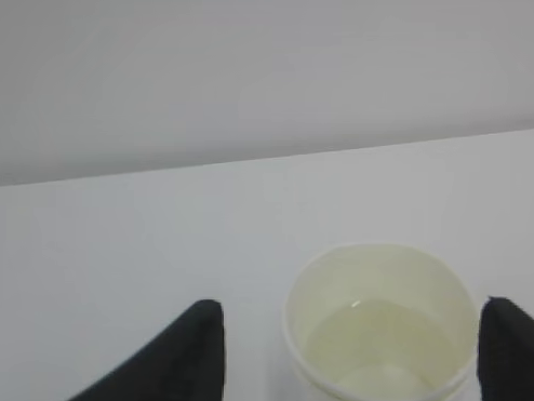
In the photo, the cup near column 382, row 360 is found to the right of the gripper.
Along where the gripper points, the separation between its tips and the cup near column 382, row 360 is 9 cm.
